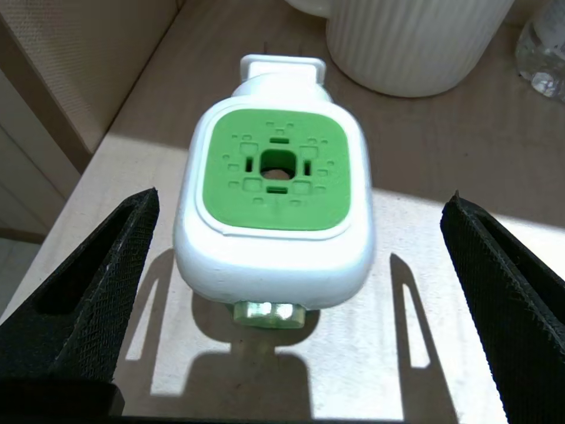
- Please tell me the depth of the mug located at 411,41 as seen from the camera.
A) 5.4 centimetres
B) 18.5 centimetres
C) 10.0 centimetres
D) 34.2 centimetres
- B
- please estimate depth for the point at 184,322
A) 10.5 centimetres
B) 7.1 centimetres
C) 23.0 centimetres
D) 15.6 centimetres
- D
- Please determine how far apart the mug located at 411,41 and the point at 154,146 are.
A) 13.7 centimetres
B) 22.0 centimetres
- A
